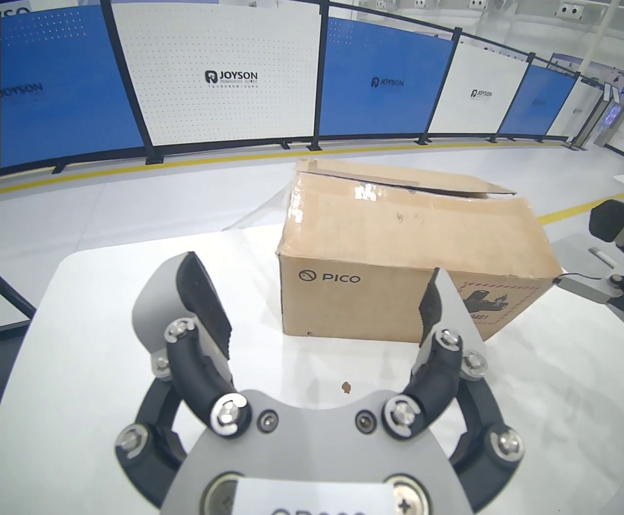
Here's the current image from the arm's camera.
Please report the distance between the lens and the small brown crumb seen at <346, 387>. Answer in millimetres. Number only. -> 302
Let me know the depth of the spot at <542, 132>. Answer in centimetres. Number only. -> 365.6
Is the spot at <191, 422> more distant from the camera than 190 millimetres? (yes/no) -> Yes
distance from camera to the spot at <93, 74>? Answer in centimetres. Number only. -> 143.0
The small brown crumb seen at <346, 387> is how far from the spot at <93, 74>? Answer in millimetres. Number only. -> 2401
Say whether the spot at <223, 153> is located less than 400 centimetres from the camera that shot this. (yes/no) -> Yes
